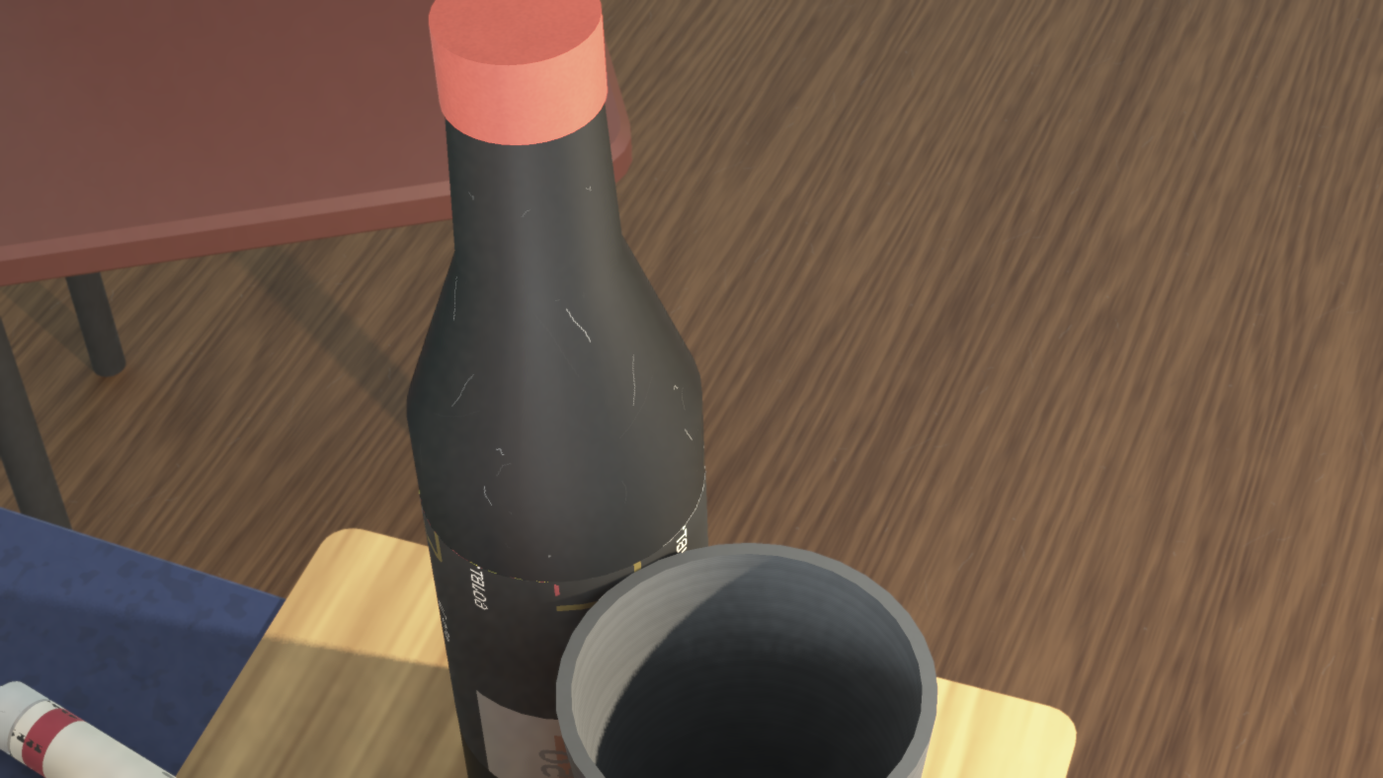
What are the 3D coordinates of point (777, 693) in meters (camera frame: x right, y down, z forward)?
(0.018, 0.065, 0.474)

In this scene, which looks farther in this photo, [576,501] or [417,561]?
[417,561]

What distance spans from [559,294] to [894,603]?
0.305 feet

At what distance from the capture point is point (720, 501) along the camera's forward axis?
69.18 inches

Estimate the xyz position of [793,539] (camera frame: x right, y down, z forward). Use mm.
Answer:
(80, 117, 1726)

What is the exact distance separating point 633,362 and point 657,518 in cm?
3.7

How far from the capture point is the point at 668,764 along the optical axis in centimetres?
48.1

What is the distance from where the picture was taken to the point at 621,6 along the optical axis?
2246mm

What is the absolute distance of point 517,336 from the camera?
1.356 feet

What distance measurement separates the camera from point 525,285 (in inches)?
16.03

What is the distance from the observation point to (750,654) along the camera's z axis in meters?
0.468

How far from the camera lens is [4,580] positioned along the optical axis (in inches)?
23.73

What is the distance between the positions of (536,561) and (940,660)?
1.228m

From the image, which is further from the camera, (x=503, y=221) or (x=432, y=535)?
(x=432, y=535)

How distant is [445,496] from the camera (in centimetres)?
43.9

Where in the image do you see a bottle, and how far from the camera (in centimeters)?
(540, 377), 41.6 centimeters

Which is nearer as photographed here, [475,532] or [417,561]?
[475,532]

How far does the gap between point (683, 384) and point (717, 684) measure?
2.87 inches
